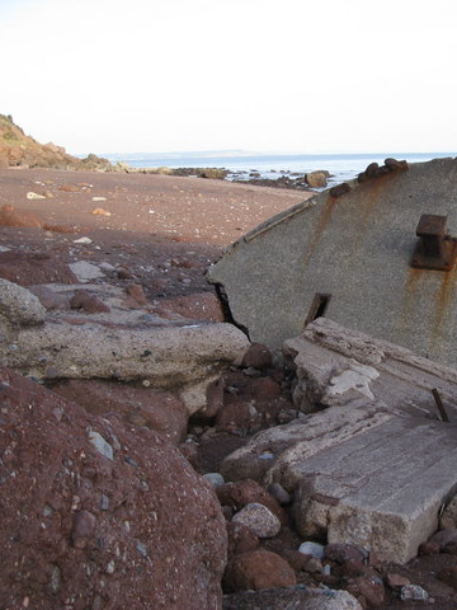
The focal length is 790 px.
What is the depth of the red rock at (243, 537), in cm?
243.2
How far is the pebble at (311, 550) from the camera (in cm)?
251.2
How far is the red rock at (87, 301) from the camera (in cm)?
387.3
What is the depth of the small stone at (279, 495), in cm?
285.7
